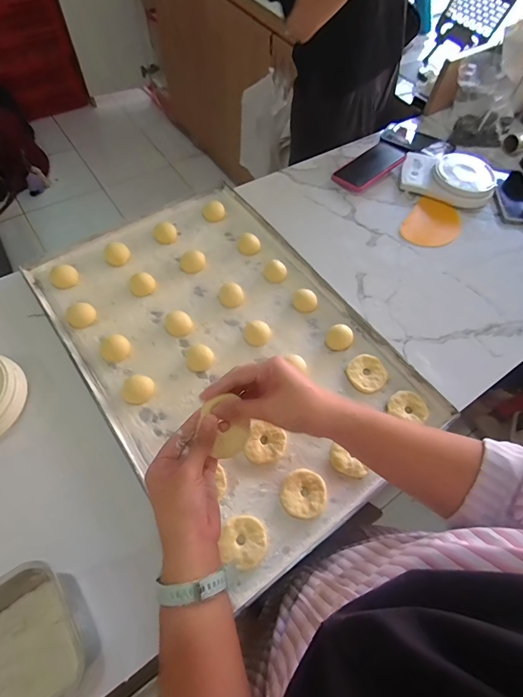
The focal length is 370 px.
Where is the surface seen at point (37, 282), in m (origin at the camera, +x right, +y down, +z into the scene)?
(-0.377, -0.110, 0.617)

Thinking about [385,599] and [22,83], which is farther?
[22,83]

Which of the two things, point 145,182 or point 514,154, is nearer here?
point 514,154

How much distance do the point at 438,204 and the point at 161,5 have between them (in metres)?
1.86

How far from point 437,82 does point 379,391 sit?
0.86m

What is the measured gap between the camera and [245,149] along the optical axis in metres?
1.63

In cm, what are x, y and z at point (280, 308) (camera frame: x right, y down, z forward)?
(3.3, -6.8, 62.0)

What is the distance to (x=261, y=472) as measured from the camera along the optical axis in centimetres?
48.8

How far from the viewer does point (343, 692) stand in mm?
186

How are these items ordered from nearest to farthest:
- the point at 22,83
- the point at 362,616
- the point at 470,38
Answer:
the point at 362,616, the point at 470,38, the point at 22,83

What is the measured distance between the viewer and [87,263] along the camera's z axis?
0.64m

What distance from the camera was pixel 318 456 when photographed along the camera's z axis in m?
0.50

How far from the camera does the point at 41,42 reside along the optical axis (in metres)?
1.90

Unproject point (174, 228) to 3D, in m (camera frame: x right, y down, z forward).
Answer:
(-0.161, -0.222, 0.678)

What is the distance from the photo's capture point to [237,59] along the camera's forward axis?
1497 millimetres

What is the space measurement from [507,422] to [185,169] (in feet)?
6.45

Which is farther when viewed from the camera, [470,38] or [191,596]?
[470,38]

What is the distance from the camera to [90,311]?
586mm

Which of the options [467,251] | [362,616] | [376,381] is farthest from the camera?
[467,251]

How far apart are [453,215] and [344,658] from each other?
31.42 inches

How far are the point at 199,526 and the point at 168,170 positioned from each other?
7.003 ft

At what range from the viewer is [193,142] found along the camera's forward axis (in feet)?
7.05

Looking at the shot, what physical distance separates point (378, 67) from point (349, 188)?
29.4 cm
